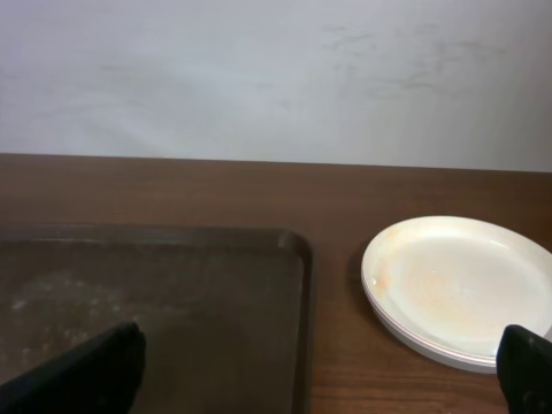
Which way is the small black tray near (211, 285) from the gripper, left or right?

Left for the small black tray near (211, 285).

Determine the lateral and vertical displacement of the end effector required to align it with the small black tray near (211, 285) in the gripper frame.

You'd move 10.5 centimeters to the left and 14.8 centimeters down.

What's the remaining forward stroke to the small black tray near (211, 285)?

About 22.1 centimeters, forward only.

